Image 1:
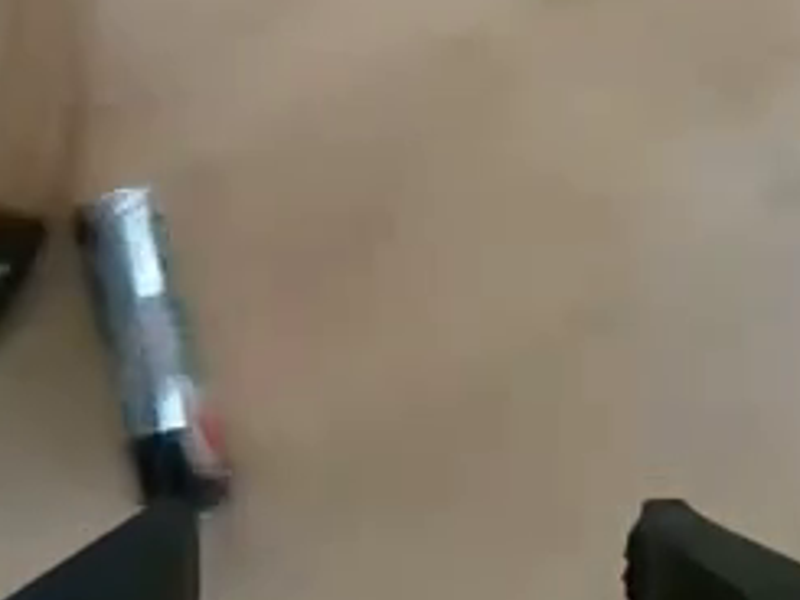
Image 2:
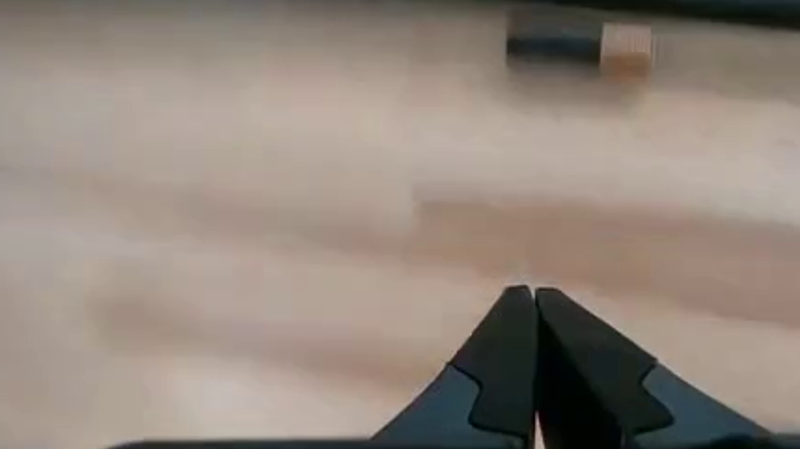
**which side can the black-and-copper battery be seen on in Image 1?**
left

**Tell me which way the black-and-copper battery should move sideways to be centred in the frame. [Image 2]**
left

